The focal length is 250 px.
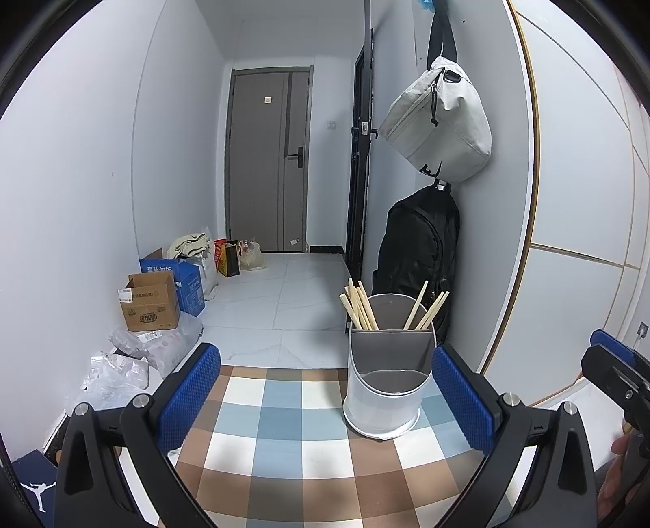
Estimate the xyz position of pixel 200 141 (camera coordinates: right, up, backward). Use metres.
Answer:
(-1.056, 1.159, -1.716)

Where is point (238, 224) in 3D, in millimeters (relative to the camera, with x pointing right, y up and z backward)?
(-914, 558, -2511)

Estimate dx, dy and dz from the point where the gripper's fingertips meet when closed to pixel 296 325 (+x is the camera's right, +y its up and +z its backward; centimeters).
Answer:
(-15.3, -22.6, -121.6)

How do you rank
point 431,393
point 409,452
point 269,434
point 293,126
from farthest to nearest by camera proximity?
point 293,126, point 431,393, point 269,434, point 409,452

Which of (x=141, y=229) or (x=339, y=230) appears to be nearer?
(x=141, y=229)

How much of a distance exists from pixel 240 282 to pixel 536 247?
182.3 centimetres

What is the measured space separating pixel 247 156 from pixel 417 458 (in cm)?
263.3

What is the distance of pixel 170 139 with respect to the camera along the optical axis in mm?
1236

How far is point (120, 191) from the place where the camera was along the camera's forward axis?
856 millimetres

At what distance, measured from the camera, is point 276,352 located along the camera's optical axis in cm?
111.6

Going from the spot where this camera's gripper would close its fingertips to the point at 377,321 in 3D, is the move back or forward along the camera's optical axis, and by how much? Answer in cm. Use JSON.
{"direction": "forward", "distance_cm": 20.5}

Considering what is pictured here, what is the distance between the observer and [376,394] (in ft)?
0.85

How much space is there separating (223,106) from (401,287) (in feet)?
8.34

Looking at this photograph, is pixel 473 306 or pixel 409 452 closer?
pixel 409 452

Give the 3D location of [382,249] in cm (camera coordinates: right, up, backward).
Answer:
(16.0, 7.7, -67.0)

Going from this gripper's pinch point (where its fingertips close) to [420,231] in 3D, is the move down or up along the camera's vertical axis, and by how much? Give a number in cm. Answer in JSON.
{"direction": "up", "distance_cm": 13.2}

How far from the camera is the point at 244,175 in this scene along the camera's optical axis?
231.7 cm

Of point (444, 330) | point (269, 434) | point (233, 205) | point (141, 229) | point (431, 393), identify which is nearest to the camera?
point (269, 434)

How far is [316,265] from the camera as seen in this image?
2.29 m

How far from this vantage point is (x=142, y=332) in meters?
0.90

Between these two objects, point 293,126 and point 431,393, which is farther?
point 293,126

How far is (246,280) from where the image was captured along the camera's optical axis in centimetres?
186.3

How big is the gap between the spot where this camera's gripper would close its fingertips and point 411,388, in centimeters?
20.0

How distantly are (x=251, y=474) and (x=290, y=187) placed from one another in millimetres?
2467

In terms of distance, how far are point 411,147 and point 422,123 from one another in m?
0.06

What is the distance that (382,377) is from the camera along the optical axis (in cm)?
27.7

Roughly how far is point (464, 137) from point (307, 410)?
0.55 meters
